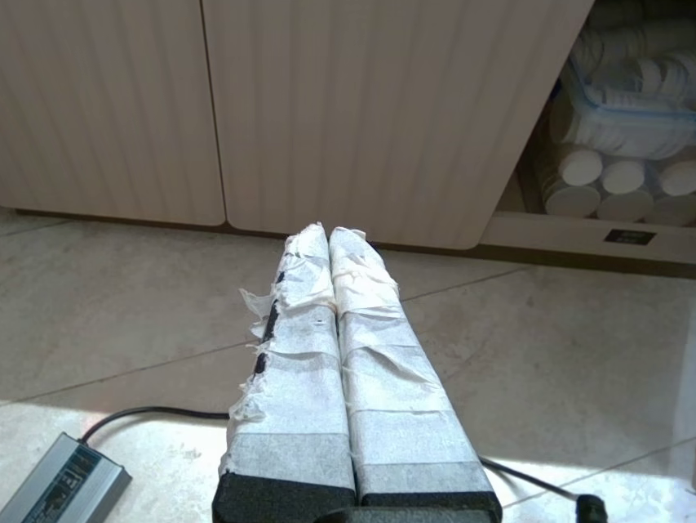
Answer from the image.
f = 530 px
Query: Depth of the grey power adapter near [58, 493] from the viewer? Roughly is fine. Answer in a sentence.
Result: I'd estimate 621mm.
Query: How far away does the surface at [520, 46] sit from the point where this was shot? Roughly is fine. Tell me briefly.
Result: 645mm, roughly.
Query: Of the surface at [641, 494] and the surface at [384, 234], which has the smaller depth? Answer in a sentence.
Result: The surface at [641, 494] is nearer the lens.
Query: closest to cam between the surface at [610, 128] and the surface at [581, 294]? Answer in a sentence.
Result: The surface at [610, 128] is nearer.
Query: Let me know the depth of the surface at [33, 211]. Roughly is fine. Answer in a sentence.
Result: I'd say 963mm.
Query: So how far is the grey power adapter near [58, 493] from the surface at [641, 494]? Roughly is fine. Tell me briefly.
Result: 777mm or so.
Query: What depth would a depth sensor at the camera report for the surface at [158, 228]? Roughly is fine. Answer in a sentence.
Result: I'd say 969mm.
Query: Distance between the surface at [384, 234] and the surface at [158, 228] please
Roughly is fine. Answer in a sentence.
Result: That's roughly 418mm.
